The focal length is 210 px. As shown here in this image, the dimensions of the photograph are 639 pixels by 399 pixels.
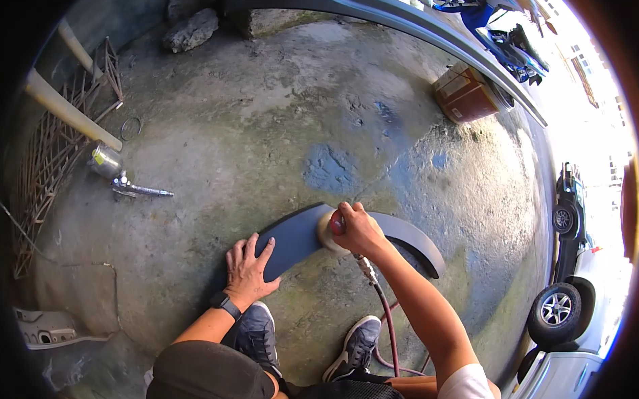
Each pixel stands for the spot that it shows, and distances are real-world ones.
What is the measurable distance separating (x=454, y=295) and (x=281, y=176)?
2.743 feet

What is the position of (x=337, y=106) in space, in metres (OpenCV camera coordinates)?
(0.056, -0.296, 0.621)

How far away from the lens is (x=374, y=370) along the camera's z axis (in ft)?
1.826

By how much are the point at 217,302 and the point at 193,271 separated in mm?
170

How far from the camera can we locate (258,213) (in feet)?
1.710

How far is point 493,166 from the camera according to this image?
88.8cm

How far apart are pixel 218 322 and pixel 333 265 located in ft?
1.111

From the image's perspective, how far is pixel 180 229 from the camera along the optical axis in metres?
0.453

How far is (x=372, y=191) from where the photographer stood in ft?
2.042

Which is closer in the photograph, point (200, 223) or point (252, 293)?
point (252, 293)

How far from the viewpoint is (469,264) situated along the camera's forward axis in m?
0.734

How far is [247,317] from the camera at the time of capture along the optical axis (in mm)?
447

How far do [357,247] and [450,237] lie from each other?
1.760ft

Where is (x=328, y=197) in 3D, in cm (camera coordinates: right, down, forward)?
(2.5, -0.5, 57.6)

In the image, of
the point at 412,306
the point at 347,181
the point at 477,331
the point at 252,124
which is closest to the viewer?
the point at 412,306

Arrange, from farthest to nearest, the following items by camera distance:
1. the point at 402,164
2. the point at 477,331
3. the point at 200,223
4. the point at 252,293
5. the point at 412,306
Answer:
the point at 477,331 → the point at 402,164 → the point at 200,223 → the point at 252,293 → the point at 412,306

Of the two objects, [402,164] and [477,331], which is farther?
[477,331]

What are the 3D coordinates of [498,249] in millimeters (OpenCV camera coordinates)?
(1024, 268, 837)

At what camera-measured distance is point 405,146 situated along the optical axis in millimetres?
680

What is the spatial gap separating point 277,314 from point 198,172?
43.5 cm

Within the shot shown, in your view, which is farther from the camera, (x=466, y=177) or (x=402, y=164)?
(x=466, y=177)

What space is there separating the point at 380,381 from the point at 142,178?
84.3 cm

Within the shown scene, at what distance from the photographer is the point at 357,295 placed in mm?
568
